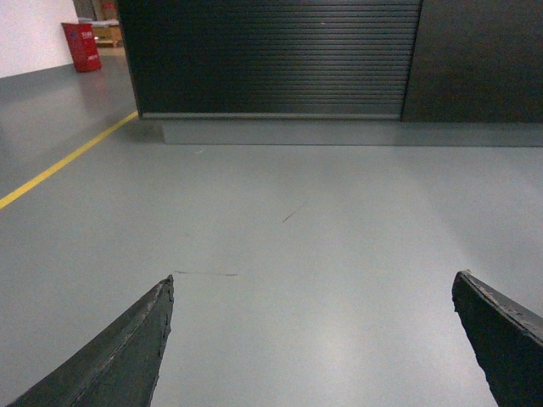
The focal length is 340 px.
- the checkout at 271,56 depth value: 1.58 metres
- distance between the checkout at 271,56 and the spot at 366,100: 0.50 metres
- depth of the spot at 366,100: 1.65 metres
- proximity winner the spot at 371,108 vs the spot at 70,372: The spot at 70,372
